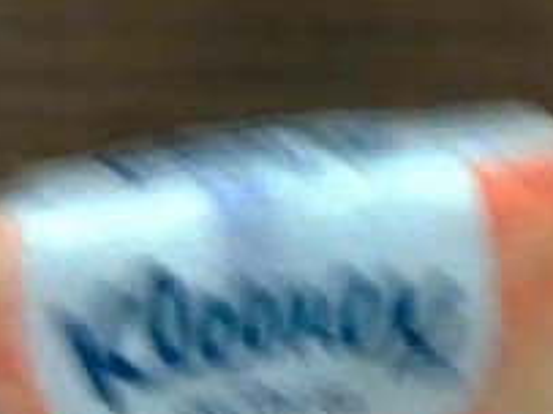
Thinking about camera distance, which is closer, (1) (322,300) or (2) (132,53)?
(1) (322,300)

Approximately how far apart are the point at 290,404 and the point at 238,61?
0.119 feet

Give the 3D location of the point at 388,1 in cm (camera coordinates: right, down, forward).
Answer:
(1.1, -2.0, 8.7)

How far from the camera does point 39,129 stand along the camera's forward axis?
0.092 m

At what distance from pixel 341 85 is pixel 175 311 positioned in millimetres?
33

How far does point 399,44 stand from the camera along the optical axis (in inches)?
3.48

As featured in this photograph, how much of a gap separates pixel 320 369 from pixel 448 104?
0.034 metres

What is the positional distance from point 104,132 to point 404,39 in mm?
32

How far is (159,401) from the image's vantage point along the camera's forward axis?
70 millimetres

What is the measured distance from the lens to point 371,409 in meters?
0.070

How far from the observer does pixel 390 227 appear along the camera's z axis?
0.221 ft

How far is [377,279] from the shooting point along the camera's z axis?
0.223ft

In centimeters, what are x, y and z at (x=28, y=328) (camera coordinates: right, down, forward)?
(-1.9, 0.9, 7.0)

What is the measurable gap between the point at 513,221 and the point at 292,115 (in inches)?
1.17

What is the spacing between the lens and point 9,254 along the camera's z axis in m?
0.070

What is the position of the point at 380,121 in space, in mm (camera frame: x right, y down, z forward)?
(11, -9, 90)

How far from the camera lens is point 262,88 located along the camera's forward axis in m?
0.090

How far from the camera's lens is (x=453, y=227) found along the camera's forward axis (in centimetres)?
6.8
